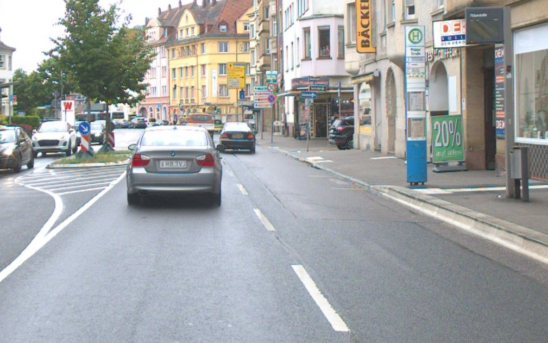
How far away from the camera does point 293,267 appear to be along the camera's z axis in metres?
9.49

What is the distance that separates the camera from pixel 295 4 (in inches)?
2566

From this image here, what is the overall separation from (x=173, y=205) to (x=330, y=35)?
41.0 m

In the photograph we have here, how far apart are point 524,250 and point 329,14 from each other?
45.7 metres

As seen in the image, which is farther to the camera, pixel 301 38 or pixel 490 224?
pixel 301 38

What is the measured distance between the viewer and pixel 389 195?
1974 cm

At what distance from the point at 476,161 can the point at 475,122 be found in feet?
3.51

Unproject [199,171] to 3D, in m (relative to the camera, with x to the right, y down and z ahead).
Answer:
(-1.29, 0.00, 15.01)

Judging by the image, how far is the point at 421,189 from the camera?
18494 millimetres

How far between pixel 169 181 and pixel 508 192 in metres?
6.28

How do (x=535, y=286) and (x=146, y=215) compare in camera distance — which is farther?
(x=146, y=215)

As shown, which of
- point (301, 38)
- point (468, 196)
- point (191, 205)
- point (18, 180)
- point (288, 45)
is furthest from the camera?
point (288, 45)

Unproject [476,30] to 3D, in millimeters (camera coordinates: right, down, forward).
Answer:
(3698, -2480, 16273)

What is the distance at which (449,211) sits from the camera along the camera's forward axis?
15205mm

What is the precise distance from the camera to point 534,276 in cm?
964

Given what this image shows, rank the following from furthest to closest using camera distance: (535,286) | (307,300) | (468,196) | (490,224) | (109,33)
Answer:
(109,33) > (468,196) > (490,224) > (535,286) > (307,300)

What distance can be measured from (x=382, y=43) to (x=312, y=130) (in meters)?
22.2

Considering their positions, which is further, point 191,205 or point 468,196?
point 468,196

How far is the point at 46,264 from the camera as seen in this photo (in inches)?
371

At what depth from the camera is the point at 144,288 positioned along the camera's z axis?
26.5ft

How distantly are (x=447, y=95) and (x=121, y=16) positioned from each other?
1131 centimetres

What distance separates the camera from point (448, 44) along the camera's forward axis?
77.0ft

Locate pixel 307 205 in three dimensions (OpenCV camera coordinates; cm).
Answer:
(61, 60, 1652)
